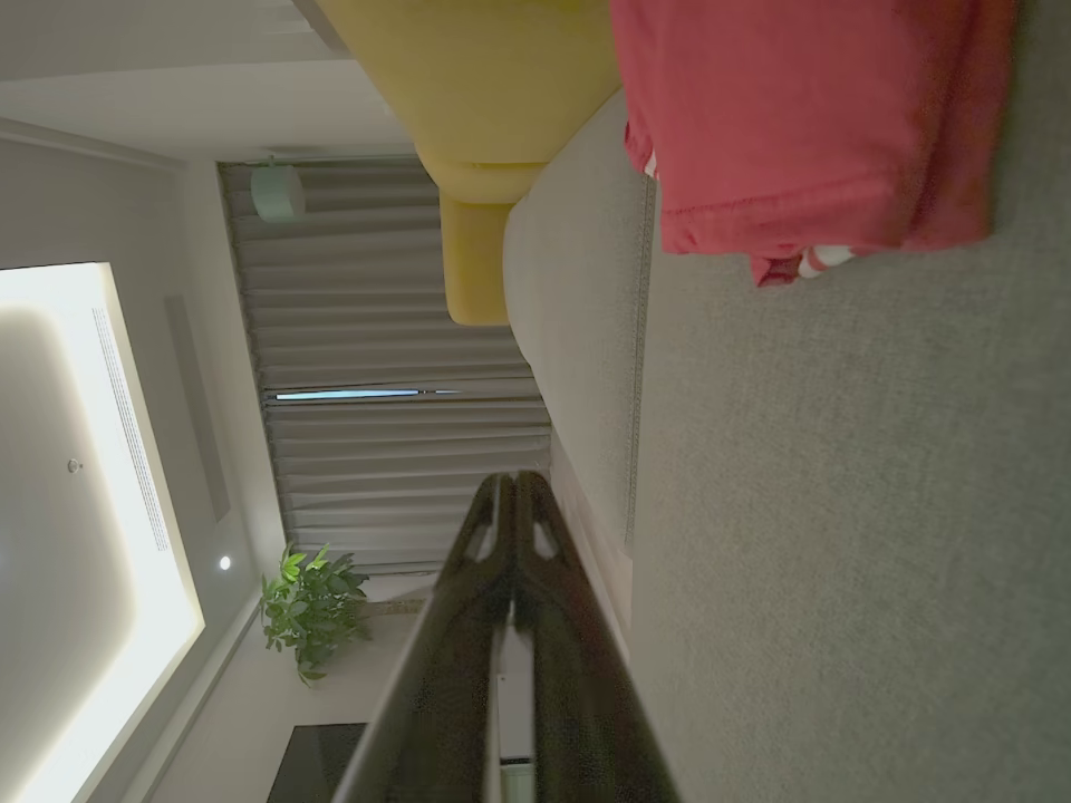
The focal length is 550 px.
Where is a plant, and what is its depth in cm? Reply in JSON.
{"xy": [311, 598], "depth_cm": 337.6}
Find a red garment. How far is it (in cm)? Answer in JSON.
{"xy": [817, 104], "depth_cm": 13.2}
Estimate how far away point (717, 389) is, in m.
0.253
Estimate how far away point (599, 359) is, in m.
0.627
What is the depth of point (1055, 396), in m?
0.107
